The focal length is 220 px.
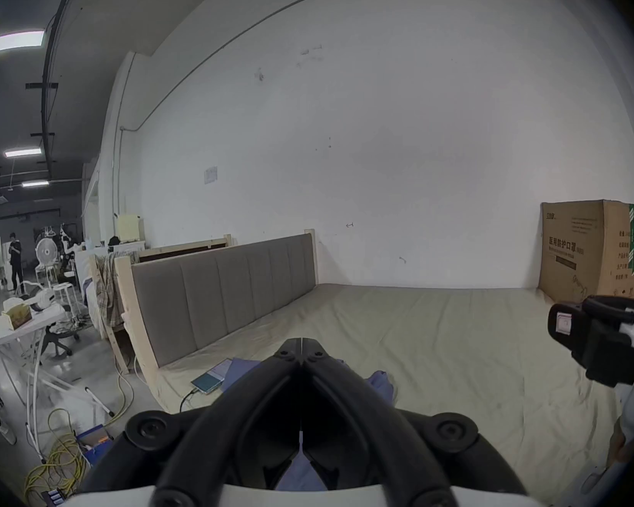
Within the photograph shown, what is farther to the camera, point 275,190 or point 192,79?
point 192,79

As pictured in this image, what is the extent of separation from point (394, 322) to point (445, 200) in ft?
2.524

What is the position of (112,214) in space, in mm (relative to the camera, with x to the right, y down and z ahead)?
(-3685, -675, 2742)

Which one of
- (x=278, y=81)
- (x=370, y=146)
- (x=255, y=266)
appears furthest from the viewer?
(x=278, y=81)

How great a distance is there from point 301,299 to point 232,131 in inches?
65.28

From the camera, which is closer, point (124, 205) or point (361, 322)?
point (361, 322)

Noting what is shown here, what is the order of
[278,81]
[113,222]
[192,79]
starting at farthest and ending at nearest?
[113,222] → [192,79] → [278,81]

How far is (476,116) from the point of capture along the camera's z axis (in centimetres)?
90.0

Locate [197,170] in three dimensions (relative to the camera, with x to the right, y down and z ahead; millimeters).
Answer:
(-1295, -911, 2037)

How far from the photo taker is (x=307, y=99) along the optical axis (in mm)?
1366

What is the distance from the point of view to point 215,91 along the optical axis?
5.859 feet

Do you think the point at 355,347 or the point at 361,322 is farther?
the point at 361,322

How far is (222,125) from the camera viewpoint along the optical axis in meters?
1.782

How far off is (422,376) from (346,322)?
43.2 cm

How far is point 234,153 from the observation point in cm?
175.8

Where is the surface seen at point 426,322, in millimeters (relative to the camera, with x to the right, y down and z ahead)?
(443, 282, 791)

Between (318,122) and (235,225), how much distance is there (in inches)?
44.68

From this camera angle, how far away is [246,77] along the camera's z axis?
157.3 cm

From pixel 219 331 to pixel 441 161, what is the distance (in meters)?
1.425

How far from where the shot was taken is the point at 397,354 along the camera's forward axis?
2.031 feet

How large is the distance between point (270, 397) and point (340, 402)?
0.024 metres

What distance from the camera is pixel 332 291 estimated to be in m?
1.326

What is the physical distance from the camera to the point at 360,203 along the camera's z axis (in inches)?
53.04
